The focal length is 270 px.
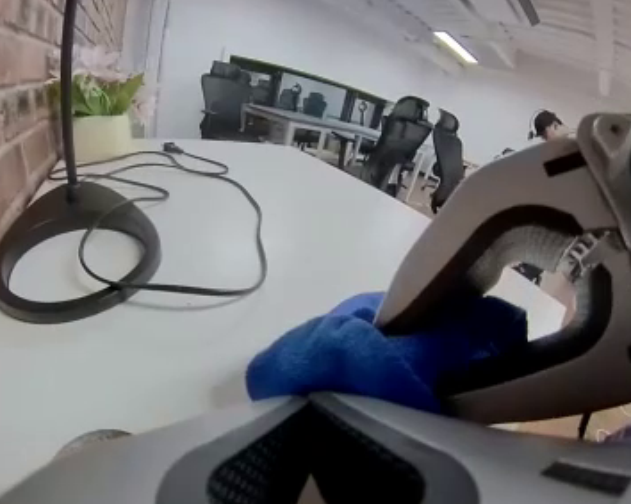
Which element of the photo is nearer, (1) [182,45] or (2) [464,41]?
(1) [182,45]

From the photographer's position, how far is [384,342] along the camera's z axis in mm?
89

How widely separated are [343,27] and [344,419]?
5052 millimetres

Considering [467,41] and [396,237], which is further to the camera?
[467,41]

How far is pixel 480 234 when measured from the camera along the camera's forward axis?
3.76 inches

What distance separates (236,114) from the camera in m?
2.786

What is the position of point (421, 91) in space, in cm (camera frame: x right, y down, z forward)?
(213.3, -322.6, 480.6)

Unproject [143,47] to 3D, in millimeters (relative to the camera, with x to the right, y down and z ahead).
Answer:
(-2017, -2469, 2422)

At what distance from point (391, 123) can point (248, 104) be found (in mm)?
1880

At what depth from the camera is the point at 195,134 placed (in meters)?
3.298

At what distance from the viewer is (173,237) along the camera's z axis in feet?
0.792

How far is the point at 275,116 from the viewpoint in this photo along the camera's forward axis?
2446 millimetres

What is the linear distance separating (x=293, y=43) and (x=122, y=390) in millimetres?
4564

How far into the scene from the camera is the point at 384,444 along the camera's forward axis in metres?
0.061

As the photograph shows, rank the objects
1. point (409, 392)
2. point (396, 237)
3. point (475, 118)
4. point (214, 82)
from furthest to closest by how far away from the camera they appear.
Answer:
point (475, 118) → point (214, 82) → point (396, 237) → point (409, 392)

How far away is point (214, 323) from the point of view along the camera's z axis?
16.9 cm

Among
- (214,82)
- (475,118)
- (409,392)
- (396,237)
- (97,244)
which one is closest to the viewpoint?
(409,392)

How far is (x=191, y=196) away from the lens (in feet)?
1.088

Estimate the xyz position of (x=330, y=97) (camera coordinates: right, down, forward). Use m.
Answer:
(0.259, -2.549, 4.098)

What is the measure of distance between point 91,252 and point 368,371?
240mm

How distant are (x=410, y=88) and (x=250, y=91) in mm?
3403

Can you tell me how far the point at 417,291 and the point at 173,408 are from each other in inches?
5.09

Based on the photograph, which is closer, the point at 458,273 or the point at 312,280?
the point at 458,273
